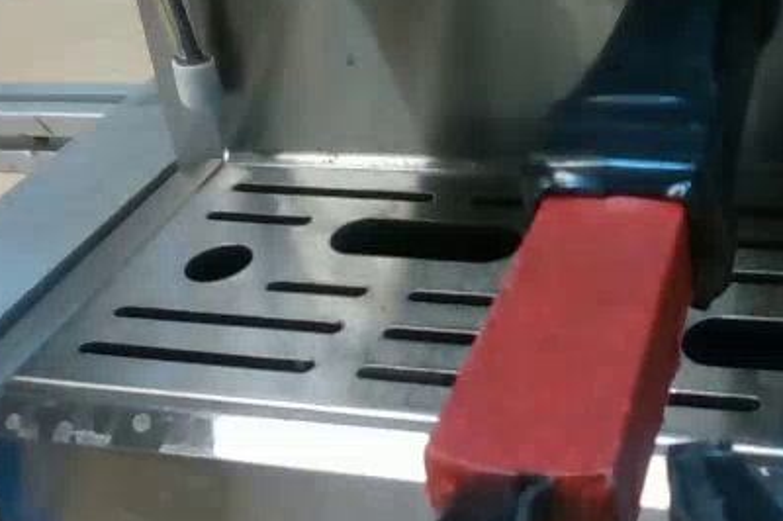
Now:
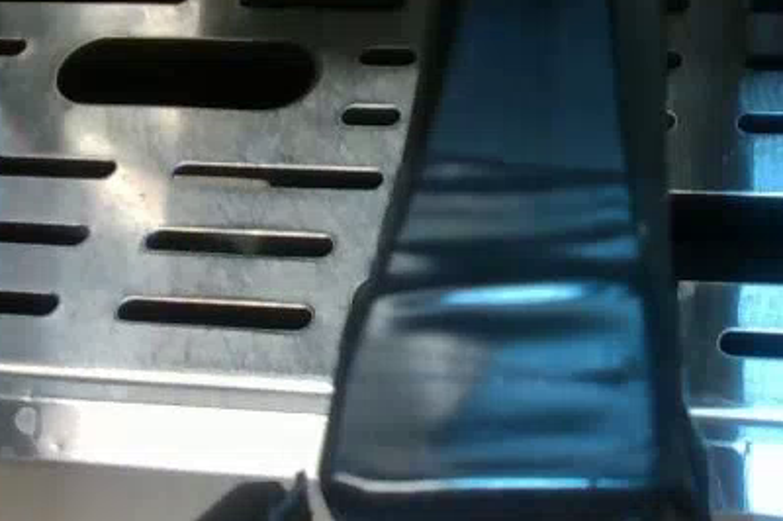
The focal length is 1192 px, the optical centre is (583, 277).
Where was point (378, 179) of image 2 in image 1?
hidden
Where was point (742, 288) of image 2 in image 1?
out of view
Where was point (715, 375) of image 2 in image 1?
out of view
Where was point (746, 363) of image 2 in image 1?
out of view
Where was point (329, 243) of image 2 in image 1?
hidden
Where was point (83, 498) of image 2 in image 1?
[306, 509]
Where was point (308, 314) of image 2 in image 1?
hidden
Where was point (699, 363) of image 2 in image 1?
out of view
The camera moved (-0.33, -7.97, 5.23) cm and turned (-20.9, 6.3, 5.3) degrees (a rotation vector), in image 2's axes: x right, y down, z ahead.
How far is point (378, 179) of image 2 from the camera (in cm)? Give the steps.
Same point in image 1: hidden, so can't triangulate
Depth ≈ 23.2 cm
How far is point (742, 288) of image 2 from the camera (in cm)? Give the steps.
Same point in image 1: out of view, so can't triangulate
Depth ≈ 20.6 cm
